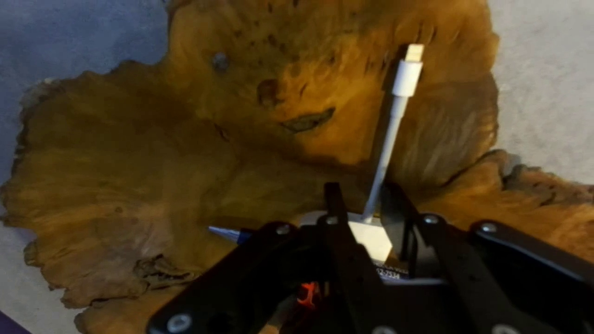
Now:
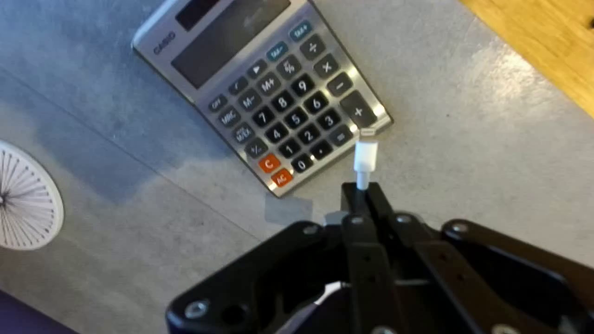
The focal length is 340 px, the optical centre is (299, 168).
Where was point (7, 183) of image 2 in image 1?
out of view
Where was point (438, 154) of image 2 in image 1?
out of view
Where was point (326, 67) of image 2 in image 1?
out of view
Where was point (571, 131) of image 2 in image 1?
out of view
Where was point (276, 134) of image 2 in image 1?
out of view
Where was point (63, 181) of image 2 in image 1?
out of view
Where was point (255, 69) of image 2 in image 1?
out of view
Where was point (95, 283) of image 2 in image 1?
out of view
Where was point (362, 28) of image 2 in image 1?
out of view
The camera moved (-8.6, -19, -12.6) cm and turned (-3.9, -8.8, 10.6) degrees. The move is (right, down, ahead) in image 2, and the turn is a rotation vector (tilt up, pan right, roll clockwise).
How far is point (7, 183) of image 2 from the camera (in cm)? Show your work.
Match in image 1: out of view, so can't triangulate
Depth by eye ≈ 29.8 cm
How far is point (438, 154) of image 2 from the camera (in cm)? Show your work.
Match in image 1: out of view, so can't triangulate
Depth by eye ≈ 24.2 cm
